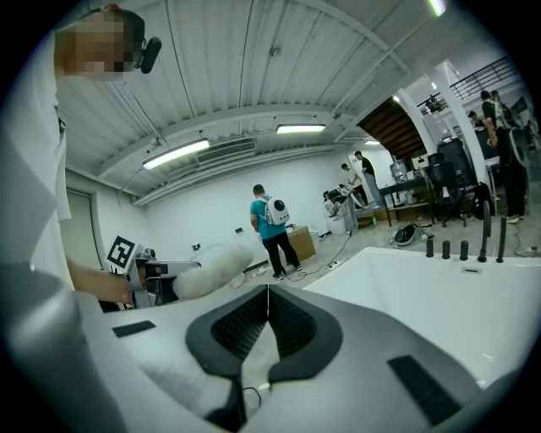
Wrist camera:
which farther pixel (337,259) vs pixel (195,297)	pixel (337,259)
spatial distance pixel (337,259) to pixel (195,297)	7 ft
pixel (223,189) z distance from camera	9 ft
